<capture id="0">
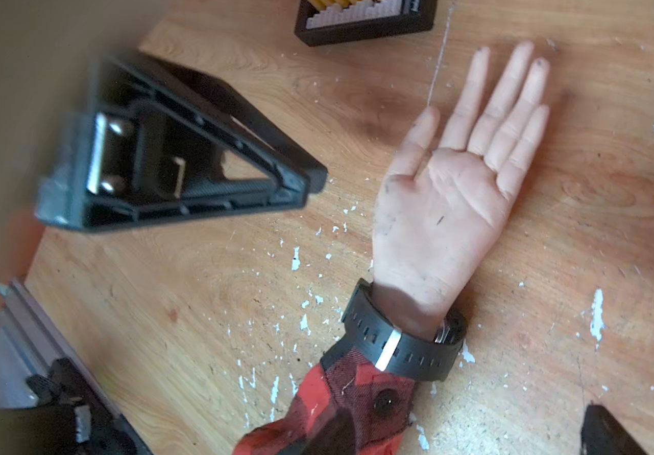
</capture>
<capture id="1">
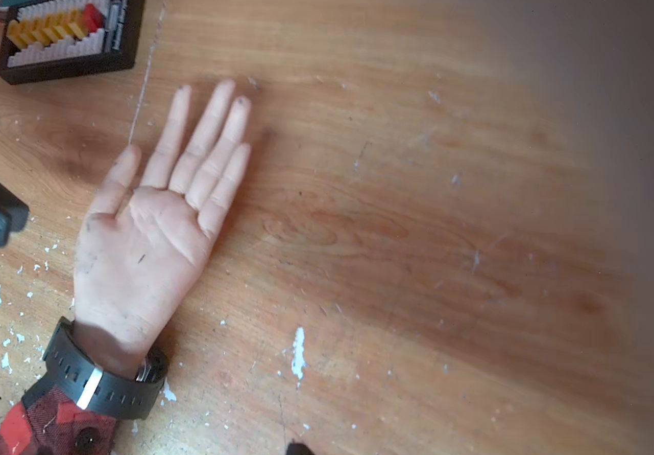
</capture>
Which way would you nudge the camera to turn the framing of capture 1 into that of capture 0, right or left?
left
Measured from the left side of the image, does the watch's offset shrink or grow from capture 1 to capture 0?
grow
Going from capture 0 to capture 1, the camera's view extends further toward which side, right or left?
right
